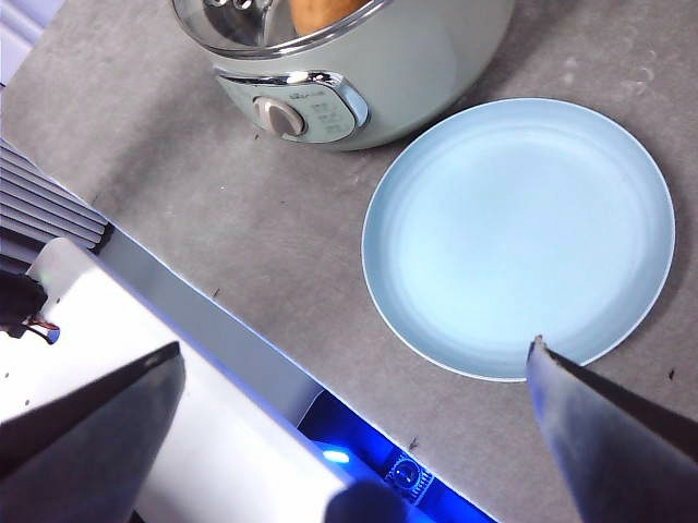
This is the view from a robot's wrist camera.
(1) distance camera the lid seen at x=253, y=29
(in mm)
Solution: 413 mm
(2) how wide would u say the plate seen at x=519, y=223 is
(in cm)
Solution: 20.0 cm
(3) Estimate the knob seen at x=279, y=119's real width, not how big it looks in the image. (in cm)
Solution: 3.9 cm
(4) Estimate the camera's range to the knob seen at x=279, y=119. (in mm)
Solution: 352 mm
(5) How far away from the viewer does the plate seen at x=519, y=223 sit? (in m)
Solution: 0.346 m
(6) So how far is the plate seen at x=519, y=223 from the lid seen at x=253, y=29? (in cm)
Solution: 27.0 cm
